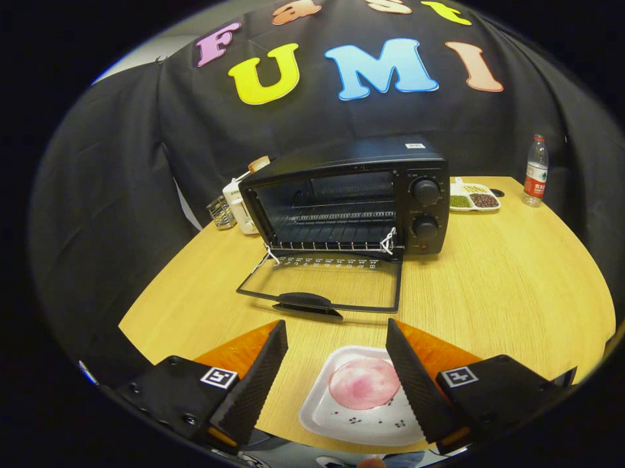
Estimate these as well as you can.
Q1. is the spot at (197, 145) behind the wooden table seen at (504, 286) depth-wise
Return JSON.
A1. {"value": true}

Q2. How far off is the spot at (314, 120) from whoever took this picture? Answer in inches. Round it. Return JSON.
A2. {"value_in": 25}

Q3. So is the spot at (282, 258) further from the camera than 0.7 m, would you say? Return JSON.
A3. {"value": false}

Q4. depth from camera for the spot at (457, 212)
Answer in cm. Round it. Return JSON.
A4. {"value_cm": 39}

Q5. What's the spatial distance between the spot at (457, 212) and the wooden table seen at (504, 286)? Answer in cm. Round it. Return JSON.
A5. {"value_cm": 24}

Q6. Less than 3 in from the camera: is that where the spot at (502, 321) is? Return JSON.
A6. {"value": false}

